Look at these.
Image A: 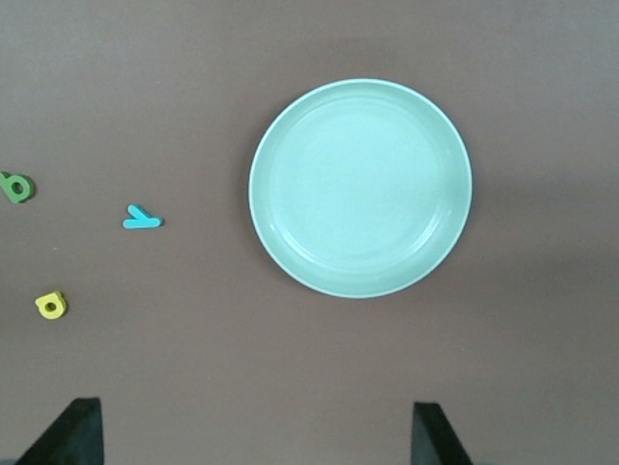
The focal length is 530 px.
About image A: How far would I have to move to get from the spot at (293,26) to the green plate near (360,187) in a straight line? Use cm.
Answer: 15.5cm.
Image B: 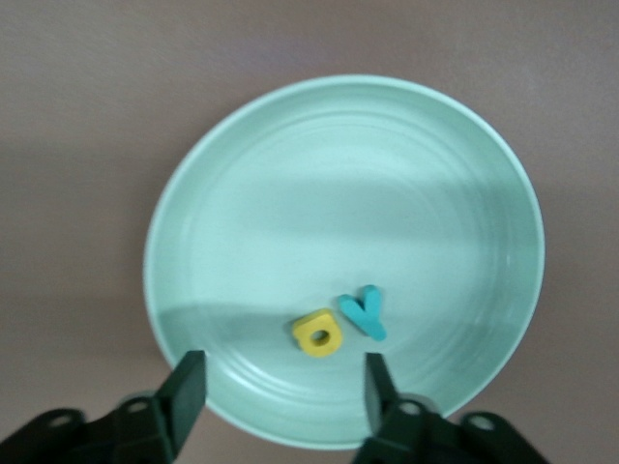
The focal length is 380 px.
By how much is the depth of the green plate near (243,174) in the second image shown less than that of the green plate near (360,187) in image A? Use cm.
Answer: 30.7cm.
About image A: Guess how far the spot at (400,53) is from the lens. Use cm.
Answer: 46.4cm.
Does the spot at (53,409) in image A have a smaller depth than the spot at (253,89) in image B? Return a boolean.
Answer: False
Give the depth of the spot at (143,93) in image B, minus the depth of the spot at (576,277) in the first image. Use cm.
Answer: -34.5cm.
